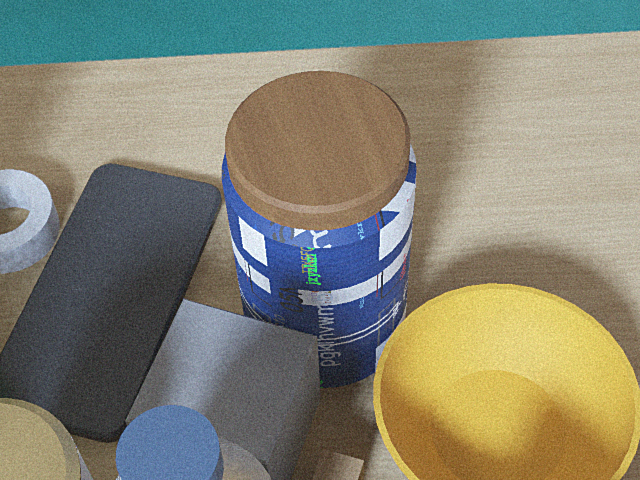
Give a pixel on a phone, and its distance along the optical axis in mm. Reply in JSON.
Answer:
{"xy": [108, 297], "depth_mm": 538}

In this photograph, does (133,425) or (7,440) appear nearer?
(133,425)

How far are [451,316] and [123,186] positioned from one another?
192mm

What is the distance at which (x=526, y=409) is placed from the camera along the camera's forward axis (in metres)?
0.50

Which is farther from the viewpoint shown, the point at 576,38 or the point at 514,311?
the point at 576,38

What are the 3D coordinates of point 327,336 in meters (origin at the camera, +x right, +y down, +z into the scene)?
(0.003, 0.042, 0.469)

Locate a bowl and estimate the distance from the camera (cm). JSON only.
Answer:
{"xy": [506, 390], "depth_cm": 50.7}

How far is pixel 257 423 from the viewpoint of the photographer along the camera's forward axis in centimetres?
43.8

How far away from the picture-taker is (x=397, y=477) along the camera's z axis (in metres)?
0.49

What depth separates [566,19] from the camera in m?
1.90

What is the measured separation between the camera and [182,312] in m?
0.47

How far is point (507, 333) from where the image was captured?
0.51 metres

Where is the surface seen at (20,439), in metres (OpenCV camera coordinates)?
(-0.103, 0.068, 0.371)

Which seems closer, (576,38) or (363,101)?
(363,101)

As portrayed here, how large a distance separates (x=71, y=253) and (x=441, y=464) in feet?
0.71

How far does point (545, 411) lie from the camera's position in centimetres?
50.1

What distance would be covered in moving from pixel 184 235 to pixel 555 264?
0.626 ft

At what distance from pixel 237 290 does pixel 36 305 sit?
100 millimetres

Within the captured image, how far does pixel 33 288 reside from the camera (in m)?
0.54
